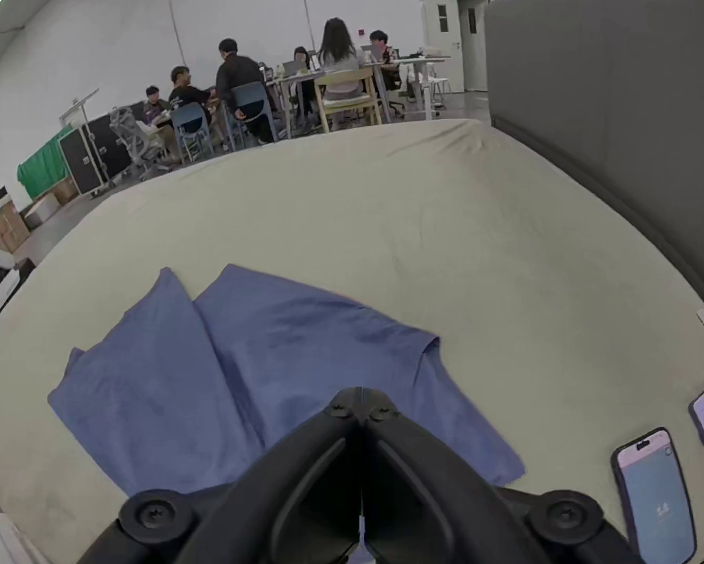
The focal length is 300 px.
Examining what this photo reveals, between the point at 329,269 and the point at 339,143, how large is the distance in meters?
0.734

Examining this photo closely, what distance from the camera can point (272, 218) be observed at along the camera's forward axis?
63.9cm

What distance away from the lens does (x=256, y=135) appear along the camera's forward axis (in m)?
3.424

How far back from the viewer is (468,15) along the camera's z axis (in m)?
4.088

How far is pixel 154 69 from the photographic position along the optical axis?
422.1 centimetres

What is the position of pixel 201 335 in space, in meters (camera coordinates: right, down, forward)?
(-0.217, 0.078, 0.394)

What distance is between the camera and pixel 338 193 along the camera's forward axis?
0.680 metres

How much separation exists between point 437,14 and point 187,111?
4.808 meters

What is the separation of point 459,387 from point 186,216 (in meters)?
0.808

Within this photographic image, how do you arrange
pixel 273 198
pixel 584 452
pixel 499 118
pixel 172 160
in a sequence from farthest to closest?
pixel 172 160 > pixel 499 118 > pixel 273 198 > pixel 584 452

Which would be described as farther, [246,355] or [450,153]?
[450,153]

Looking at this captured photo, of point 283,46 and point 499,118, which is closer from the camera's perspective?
point 499,118

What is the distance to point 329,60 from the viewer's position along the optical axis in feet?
6.992

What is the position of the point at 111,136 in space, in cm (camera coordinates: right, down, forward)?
(-442.4, -257.0, 387.1)

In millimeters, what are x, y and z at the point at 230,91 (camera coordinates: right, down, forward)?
(-1206, -1834, 2379)

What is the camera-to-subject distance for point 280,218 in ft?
2.075

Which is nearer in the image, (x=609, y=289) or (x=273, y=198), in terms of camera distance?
(x=609, y=289)

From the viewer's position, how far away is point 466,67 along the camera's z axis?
489.4 cm

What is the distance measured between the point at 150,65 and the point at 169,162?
3.005m

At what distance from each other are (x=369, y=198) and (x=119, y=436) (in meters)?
0.620

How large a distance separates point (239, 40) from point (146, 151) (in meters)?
3.007

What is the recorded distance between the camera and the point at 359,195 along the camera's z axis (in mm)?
654

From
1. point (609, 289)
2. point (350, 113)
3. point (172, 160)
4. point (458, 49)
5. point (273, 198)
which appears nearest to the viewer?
point (609, 289)
